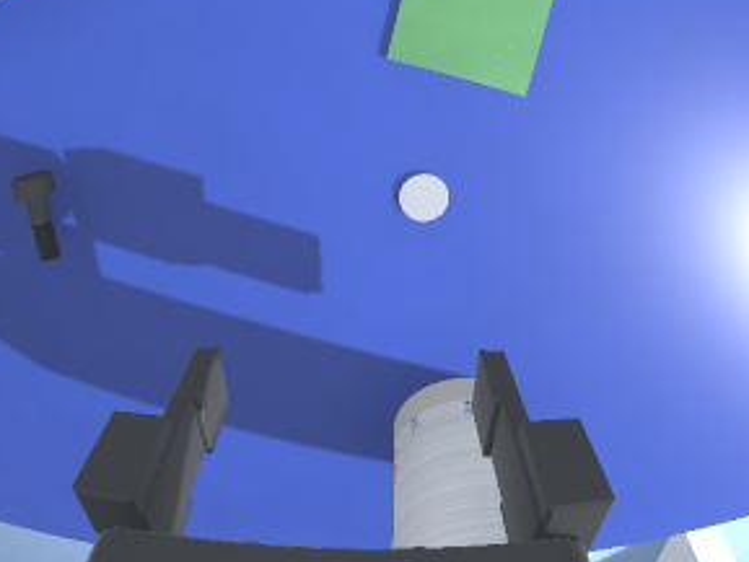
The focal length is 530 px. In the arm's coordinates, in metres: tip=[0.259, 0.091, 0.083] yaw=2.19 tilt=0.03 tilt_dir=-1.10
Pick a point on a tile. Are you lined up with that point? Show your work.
Tile: at (472, 9)
Going straight down, the gripper lands at: (356, 309)
Offset right in the image: about 0.040 m
Offset up in the image: about 0.115 m
Image right, in the arm's axes = (cos(yaw), sin(yaw)) = (cos(2.19), sin(2.19)) = (-0.580, 0.814)
Image up, in the arm's axes = (-sin(yaw), cos(yaw)) = (-0.814, -0.580)
Move = offset right * image right + offset up * image up = 0.040 * (-0.580, 0.814) + 0.115 * (-0.814, -0.580) = (-0.117, -0.034) m
Target = tip + move = (0.259, 0.091) + (-0.117, -0.034) = (0.142, 0.057) m
Length of the move = sqrt((-0.117)^2 + (-0.034)^2) = 0.122 m
Lined up (within 0.02 m)? 0.122 >= 0.02, so no
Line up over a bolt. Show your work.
Bolt: at (37, 211)
Going straight down, the gripper lands at: (356, 309)
Offset right in the image: about -0.128 m
Offset up in the image: about 0.047 m
Image right, in the arm's axes = (cos(yaw), sin(yaw)) = (cos(2.19), sin(2.19)) = (-0.580, 0.814)
Image up, in the arm's axes = (-sin(yaw), cos(yaw)) = (-0.814, -0.580)
Move = offset right * image right + offset up * image up = -0.128 * (-0.580, 0.814) + 0.047 * (-0.814, -0.580) = (0.036, -0.131) m
Target = tip + move = (0.259, 0.091) + (0.036, -0.131) = (0.295, -0.040) m
Length of the move = sqrt(0.036^2 + (-0.131)^2) = 0.136 m
Lined up before the move (within 0.02 m)? 0.136 >= 0.02, so no
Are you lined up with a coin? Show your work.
Coin: at (423, 198)
Going straight down, the gripper lands at: (356, 309)
Offset right in the image: about 0.025 m
Offset up in the image: about 0.047 m
Image right, in the arm's axes = (cos(yaw), sin(yaw)) = (cos(2.19), sin(2.19)) = (-0.580, 0.814)
Image up, in the arm's axes = (-sin(yaw), cos(yaw)) = (-0.814, -0.580)
Move = offset right * image right + offset up * image up = 0.025 * (-0.580, 0.814) + 0.047 * (-0.814, -0.580) = (-0.053, -0.007) m
Target = tip + move = (0.259, 0.091) + (-0.053, -0.007) = (0.206, 0.084) m
Length of the move = sqrt((-0.053)^2 + (-0.007)^2) = 0.053 m
Lined up (within 0.02 m)? 0.053 >= 0.02, so no
